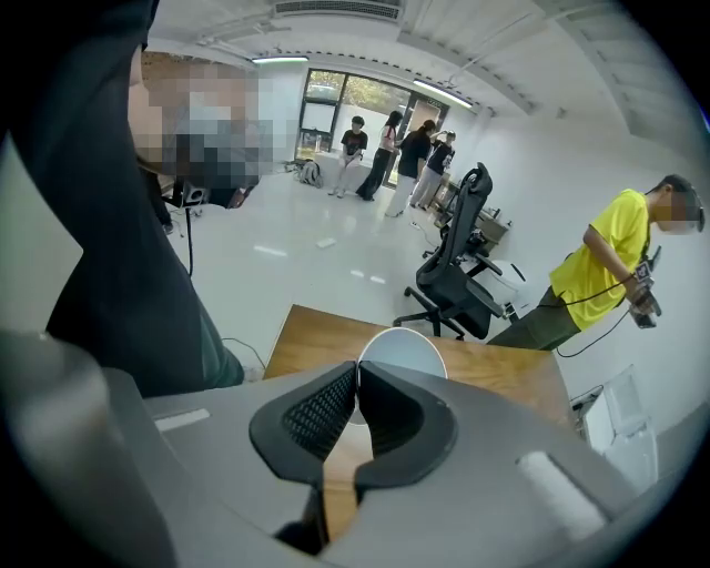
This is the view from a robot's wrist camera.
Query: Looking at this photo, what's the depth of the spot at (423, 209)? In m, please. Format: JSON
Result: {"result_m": 3.672}
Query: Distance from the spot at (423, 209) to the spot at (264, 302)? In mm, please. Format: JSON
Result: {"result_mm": 3856}
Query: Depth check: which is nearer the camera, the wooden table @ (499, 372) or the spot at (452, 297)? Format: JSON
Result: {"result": "wooden table @ (499, 372)"}
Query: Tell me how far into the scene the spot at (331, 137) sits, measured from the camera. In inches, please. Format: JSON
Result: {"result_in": 133.6}
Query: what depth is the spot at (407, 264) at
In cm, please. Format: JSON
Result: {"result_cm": 184.5}
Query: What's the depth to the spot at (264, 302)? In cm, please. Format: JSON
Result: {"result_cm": 107.9}
